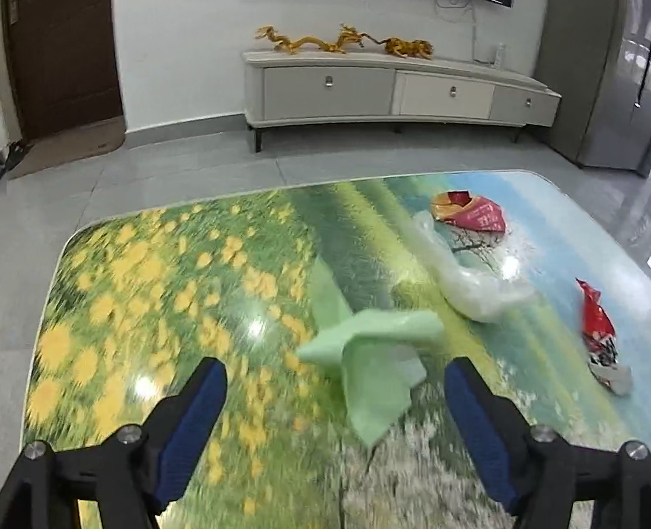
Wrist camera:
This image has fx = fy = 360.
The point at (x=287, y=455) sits 6.6 in from the camera.
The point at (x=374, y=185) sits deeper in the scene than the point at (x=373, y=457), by 7.9 in.
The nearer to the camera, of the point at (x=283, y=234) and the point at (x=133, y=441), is the point at (x=133, y=441).
